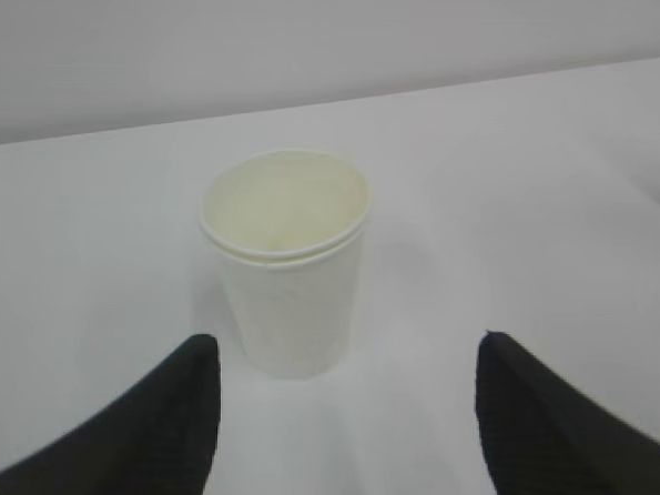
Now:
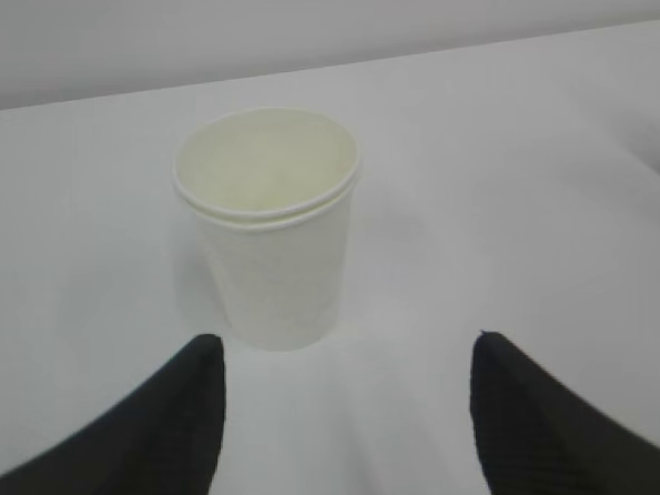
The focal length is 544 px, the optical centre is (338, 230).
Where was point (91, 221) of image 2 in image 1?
[116, 250]
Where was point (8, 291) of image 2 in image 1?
[37, 318]
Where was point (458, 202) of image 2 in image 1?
[467, 236]
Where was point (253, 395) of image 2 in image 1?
[268, 423]
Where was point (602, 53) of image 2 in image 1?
[610, 89]
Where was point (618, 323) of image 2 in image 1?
[621, 358]
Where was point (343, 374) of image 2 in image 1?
[354, 404]
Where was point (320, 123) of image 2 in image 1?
[335, 165]
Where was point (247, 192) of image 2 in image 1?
[266, 228]
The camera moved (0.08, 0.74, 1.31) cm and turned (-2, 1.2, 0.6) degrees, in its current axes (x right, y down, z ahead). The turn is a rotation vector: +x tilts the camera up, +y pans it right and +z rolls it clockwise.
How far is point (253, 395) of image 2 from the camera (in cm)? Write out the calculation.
Match in image 1: (268, 423)
Lens distortion: small
Without the rotation = (268, 423) rotated by (2, -1.2, -0.6) degrees = (259, 403)
Shift in y = 403 − 395 = 8 px, too small to triangulate
Estimated depth ≈ 22.5 cm
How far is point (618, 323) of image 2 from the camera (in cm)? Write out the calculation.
Match in image 1: (621, 358)
Lens distortion: small
Without the rotation = (621, 358) rotated by (2, -1.2, -0.6) degrees = (606, 334)
Shift in x = 606 − 618 = -12 px
Pixels from centre = 606 − 338 = 268 px
Depth = (focal length × move right − pixels from centre × move ahead) / shift = (544 × 0.08 − 268 × 1.31) / (-12) = (43.52 − 351.08) / (-12) = -307.56 / (-12) = 25.6 cm
